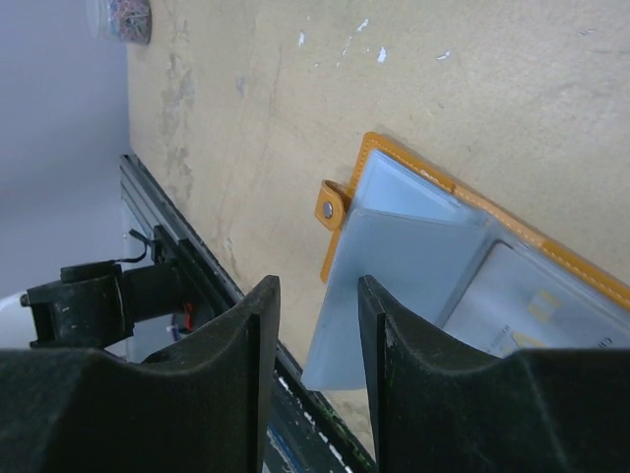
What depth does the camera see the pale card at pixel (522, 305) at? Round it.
15 cm
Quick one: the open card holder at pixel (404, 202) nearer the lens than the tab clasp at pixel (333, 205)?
Yes
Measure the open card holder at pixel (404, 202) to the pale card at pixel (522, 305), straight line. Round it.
7 cm
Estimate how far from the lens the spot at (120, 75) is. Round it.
56 cm
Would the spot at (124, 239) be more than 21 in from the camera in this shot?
Yes
